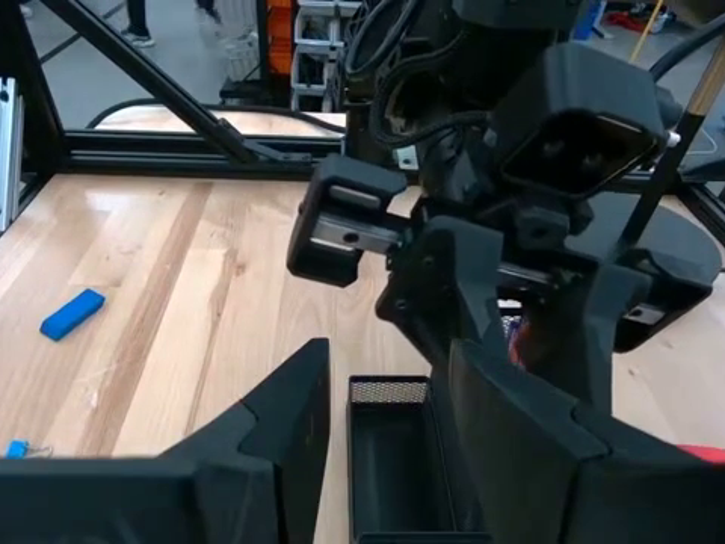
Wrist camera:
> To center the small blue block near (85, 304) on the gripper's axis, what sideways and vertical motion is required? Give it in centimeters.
left 21.7 cm, down 10.6 cm
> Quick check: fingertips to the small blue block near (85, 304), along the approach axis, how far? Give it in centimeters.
roughly 26.3 cm
